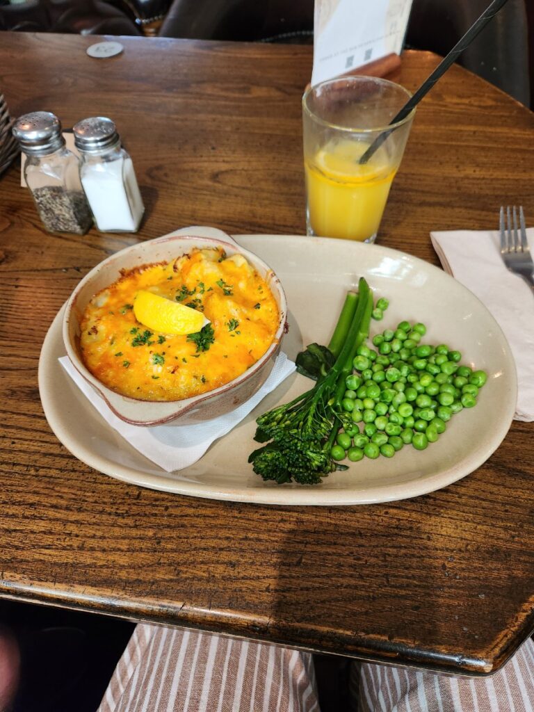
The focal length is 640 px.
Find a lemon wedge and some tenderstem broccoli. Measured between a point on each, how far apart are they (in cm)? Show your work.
Lemon wedge: at (167, 315), depth ≈ 41.2 cm
Tenderstem broccoli: at (314, 407), depth ≈ 42.1 cm
Difference across the image ≈ 11.2 cm
Depth difference = 42.1 - 41.2 = 0.9 cm
Total distance = sqrt(difference across the image^2 + depth difference^2) = sqrt(11.2^2 + 0.9^2) = 11.2 cm
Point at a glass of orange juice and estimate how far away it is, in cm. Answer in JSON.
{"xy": [348, 153], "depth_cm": 51.0}
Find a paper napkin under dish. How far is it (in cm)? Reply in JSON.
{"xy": [179, 436], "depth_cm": 42.0}
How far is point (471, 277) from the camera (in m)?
0.52
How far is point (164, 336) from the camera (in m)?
0.42
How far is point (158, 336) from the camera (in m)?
0.42
